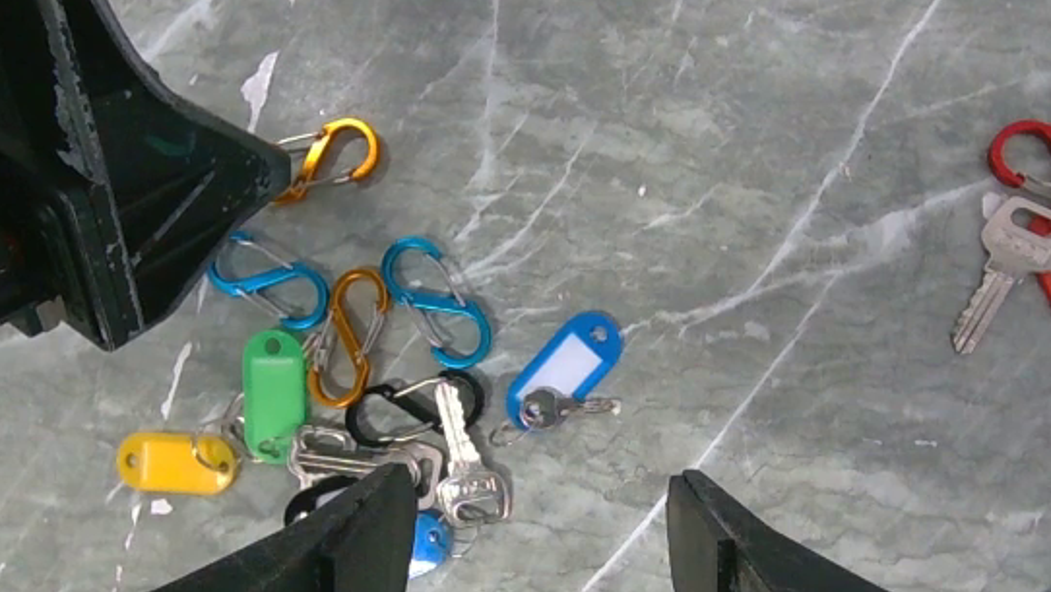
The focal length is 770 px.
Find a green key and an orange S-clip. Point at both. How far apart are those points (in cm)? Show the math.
Green key: pixel (272, 363), depth: about 27.7 cm
Orange S-clip: pixel (357, 350), depth: about 27.1 cm
Difference across the image: about 3.3 cm
Depth difference = 27.7 - 27.1 = 0.6 cm
Straight-line distance = sqrt(difference across the image^2 + depth difference^2) = sqrt(3.3^2 + 0.6^2) = 3.4 cm
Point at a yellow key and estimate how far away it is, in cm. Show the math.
Pixel: (173, 462)
Edges: (175, 491), (179, 433)
Size in pixels = sqrt((179 - 175)^2 + (491 - 433)^2) = 58 px
Actual size: about 2.2 cm
Depth = focal length * actual size / size in pixels = 770 * 2.2 / 58 = 29.2 cm
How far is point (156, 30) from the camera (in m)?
0.288
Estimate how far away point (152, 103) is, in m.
0.175
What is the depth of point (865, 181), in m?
0.255
